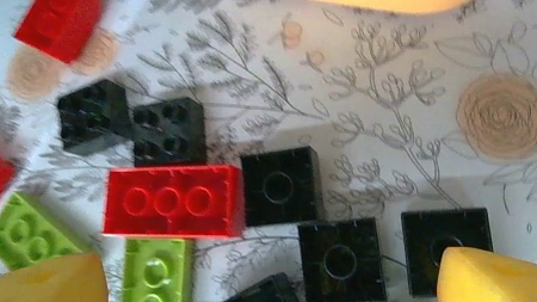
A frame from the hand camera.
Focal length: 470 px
teleop here, will the red lego fit between the pads at 20 mm open?
No.
Along its longest axis, how long is the red lego, in mm? Roughly is fine.
Roughly 67 mm at its longest.
